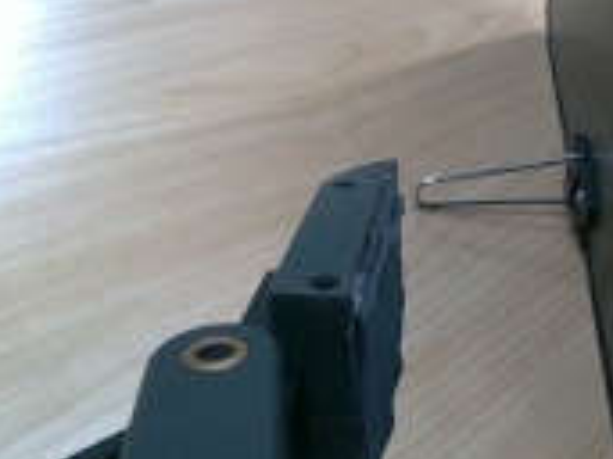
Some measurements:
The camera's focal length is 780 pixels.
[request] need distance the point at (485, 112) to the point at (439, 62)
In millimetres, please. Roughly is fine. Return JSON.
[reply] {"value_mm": 38}
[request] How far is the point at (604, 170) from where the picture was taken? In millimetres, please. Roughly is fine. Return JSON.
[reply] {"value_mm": 279}
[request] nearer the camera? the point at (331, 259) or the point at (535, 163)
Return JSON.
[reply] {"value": "point at (331, 259)"}
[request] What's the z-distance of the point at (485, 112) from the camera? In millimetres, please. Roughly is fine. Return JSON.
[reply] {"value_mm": 356}
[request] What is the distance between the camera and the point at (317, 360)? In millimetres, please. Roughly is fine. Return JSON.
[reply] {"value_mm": 78}
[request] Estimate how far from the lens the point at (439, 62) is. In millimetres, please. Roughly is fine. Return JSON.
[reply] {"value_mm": 375}
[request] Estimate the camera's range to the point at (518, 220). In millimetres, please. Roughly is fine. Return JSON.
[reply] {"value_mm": 312}
